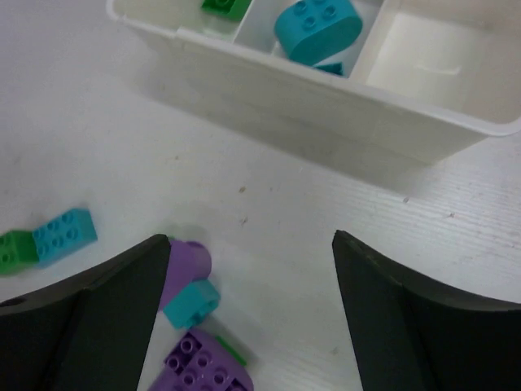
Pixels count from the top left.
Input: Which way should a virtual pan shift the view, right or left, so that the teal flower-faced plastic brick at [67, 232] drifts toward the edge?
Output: right
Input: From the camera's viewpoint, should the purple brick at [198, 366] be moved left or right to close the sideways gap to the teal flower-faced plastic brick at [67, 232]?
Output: left
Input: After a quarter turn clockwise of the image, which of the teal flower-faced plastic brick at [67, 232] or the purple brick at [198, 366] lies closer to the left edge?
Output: the purple brick
